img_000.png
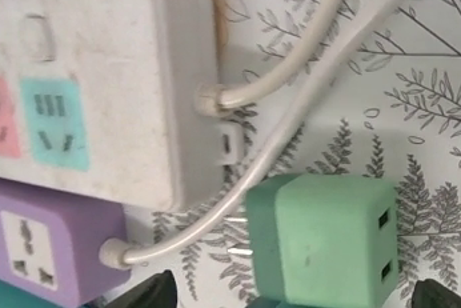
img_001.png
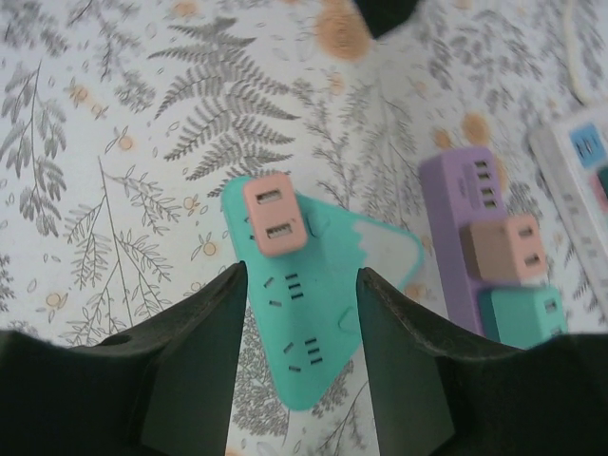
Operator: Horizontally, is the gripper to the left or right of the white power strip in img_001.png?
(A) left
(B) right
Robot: (A) left
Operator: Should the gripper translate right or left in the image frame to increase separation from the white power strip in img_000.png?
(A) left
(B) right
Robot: (B) right
